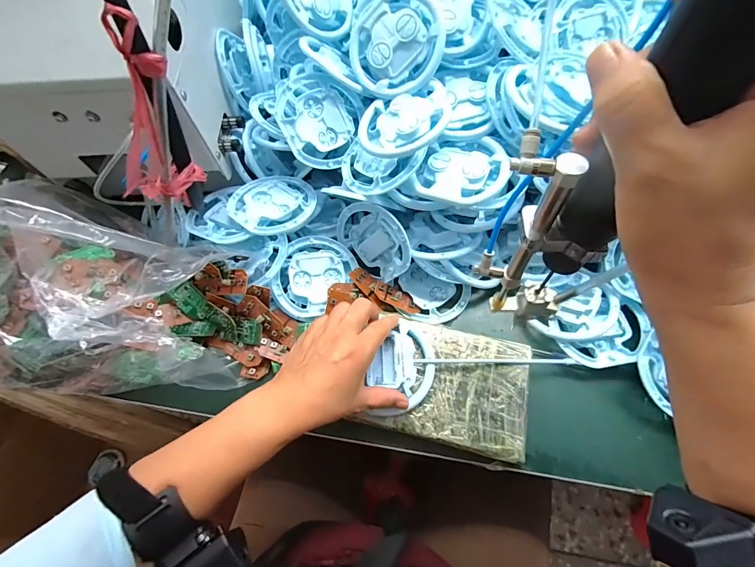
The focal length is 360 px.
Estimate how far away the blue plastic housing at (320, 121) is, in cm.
41.8
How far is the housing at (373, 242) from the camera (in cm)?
42.8
